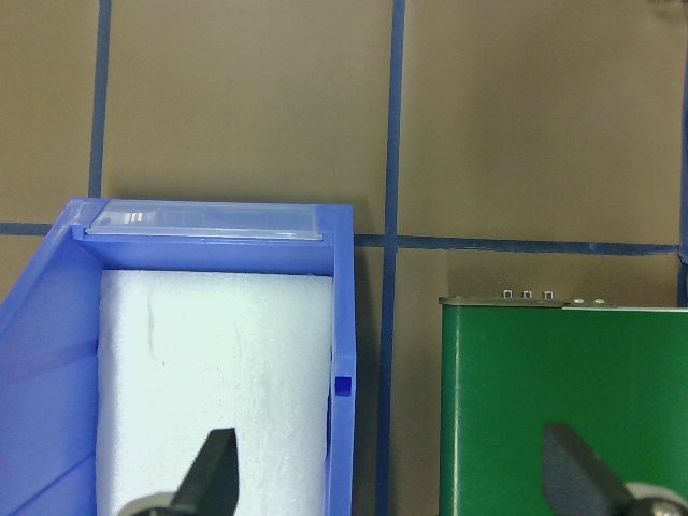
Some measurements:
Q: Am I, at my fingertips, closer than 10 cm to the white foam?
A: no
